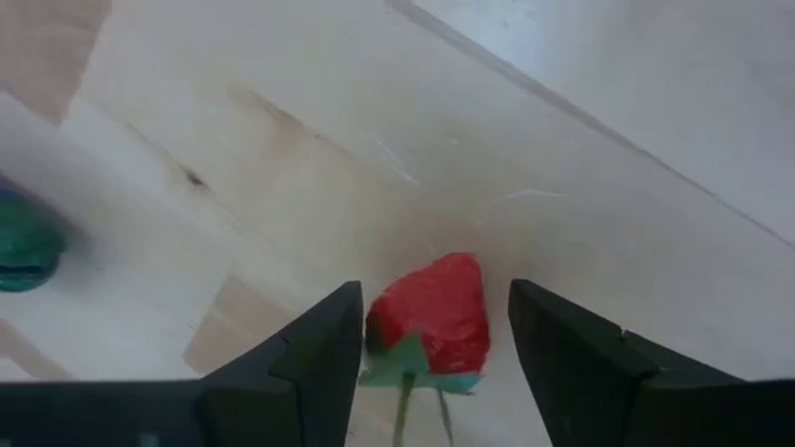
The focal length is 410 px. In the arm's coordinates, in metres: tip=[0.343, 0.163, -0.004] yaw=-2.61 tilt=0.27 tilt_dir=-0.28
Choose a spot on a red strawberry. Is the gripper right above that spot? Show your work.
Red strawberry: pixel (429, 313)
Spot straight below the gripper: (437, 294)
Error right in the image ≈ 0.000 m
Error up in the image ≈ 0.002 m
Image right, in the arm's axes = (cos(yaw), sin(yaw)) = (cos(-2.61), sin(-2.61)) = (-0.862, -0.507)
Image up, in the arm's axes = (-sin(yaw), cos(yaw)) = (0.507, -0.862)
Move = error right × image right + error up × image up = 0.000 × (-0.862, -0.507) + 0.002 × (0.507, -0.862) = (0.001, -0.002) m
Goal = tip + move = (0.343, 0.163) + (0.001, -0.002) = (0.344, 0.161) m
Distance to move = √(0.001² + (-0.002)²) = 0.002 m
Lined up (within 0.02 m)? 0.002 < 0.02, so yes
